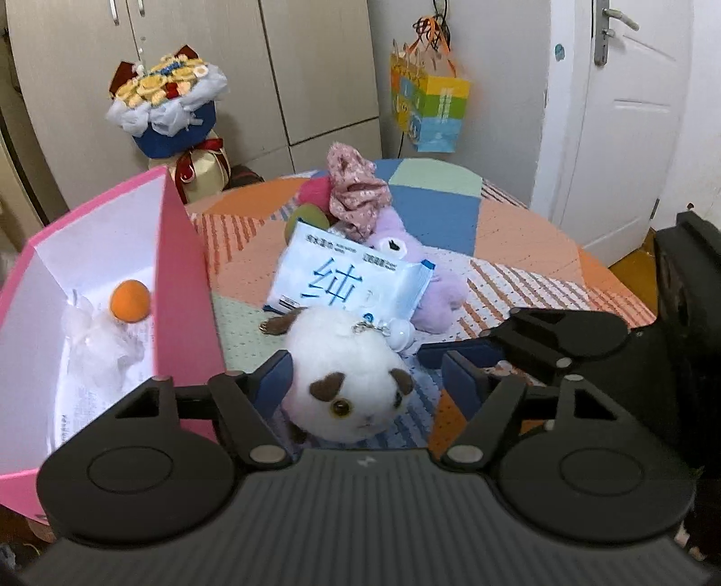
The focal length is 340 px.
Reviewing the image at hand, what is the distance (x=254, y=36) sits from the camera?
70.9 cm

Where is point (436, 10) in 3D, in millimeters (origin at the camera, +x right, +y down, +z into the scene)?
(182, -665, 624)

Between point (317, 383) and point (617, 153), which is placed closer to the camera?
point (317, 383)

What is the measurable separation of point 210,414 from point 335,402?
0.265 ft

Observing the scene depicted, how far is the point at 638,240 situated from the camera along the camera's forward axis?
1.12 meters

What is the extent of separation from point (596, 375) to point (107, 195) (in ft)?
1.36

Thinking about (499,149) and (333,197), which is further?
(499,149)

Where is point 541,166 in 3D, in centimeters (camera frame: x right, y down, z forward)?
(37.9, -23.8, 61.7)

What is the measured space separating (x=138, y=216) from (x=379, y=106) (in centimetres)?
98.9

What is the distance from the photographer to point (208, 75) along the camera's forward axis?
545 millimetres

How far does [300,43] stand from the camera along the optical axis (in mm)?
788

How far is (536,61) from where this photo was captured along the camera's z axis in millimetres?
483

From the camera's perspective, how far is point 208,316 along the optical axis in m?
0.26

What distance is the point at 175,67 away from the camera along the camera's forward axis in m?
0.51

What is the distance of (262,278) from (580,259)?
1.073ft

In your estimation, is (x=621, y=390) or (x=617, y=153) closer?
(x=621, y=390)

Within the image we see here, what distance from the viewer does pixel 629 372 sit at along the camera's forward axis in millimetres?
110

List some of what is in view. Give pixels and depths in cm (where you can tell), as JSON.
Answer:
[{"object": "gift bag", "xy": [433, 111], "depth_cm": 67.5}, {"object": "white door", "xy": [631, 113]}, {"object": "bouquet", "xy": [169, 108], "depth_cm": 49.8}]
